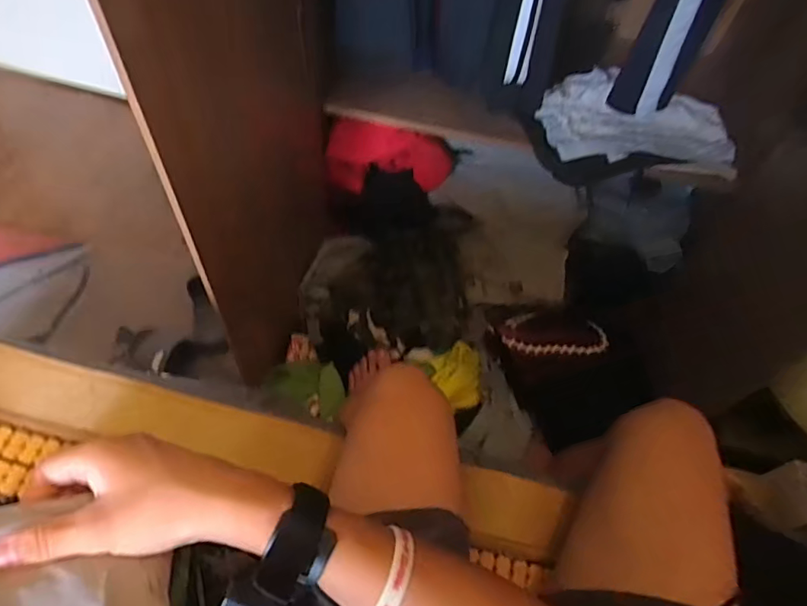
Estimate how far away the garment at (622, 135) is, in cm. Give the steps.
Edge pixels: (535, 113), (726, 130)
True size ≈ 37.6 cm
Apparent size = √((726 − 535)² + (130 − 113)²) = 192 px
Focal length ≈ 510 px
Distance = focal length × true size ÷ apparent size = 510 × 37.6 ÷ 192 = 99.9 cm
